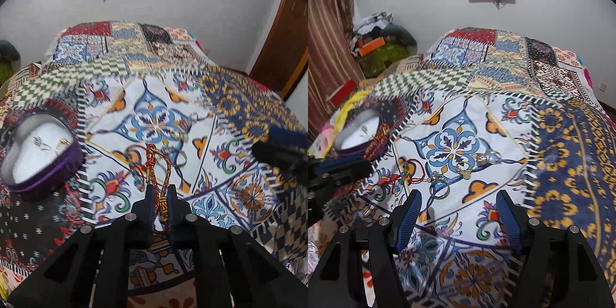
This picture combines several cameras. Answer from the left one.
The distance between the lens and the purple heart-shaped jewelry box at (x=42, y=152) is 12 centimeters.
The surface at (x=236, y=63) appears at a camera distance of 157 centimeters.
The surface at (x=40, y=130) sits 14 centimeters from the camera.
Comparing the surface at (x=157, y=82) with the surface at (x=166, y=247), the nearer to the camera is the surface at (x=166, y=247).
